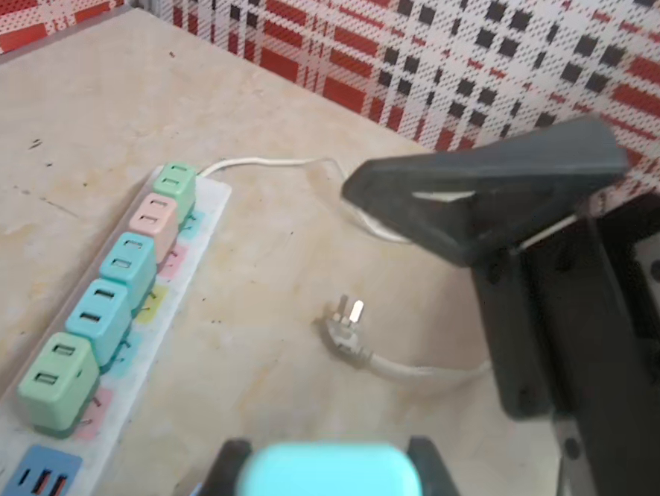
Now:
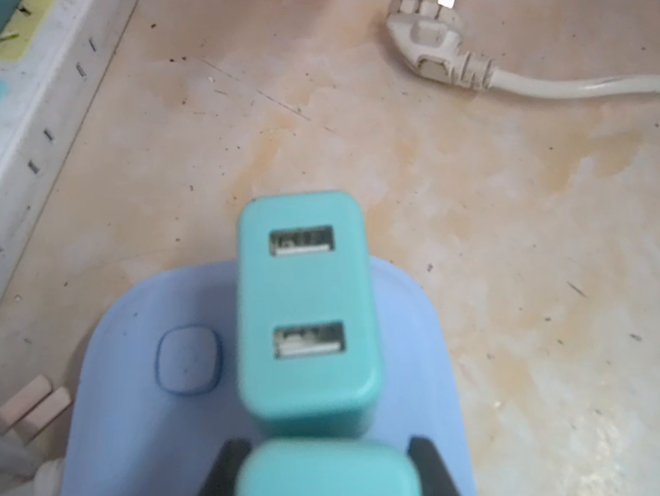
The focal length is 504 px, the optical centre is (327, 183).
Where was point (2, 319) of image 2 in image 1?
[123, 457]
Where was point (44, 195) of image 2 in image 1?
[146, 393]
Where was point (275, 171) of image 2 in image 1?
[261, 394]
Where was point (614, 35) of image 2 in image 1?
[437, 340]
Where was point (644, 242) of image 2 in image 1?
hidden
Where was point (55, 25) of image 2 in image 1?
[168, 306]
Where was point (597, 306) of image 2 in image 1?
hidden
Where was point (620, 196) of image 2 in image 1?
[427, 429]
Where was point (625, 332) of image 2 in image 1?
out of view
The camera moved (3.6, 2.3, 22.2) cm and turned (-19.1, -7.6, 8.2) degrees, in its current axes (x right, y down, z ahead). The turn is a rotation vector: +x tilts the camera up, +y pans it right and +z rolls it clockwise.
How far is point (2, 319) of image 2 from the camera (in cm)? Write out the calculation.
Same point in image 1: (123, 457)
Lens distortion: small, but non-square pixels can throw off triangulation
Depth by eye ≈ 16.6 cm
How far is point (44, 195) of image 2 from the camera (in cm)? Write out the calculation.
Same point in image 1: (146, 393)
Lens distortion: small, but non-square pixels can throw off triangulation
Depth by eye ≈ 18.3 cm
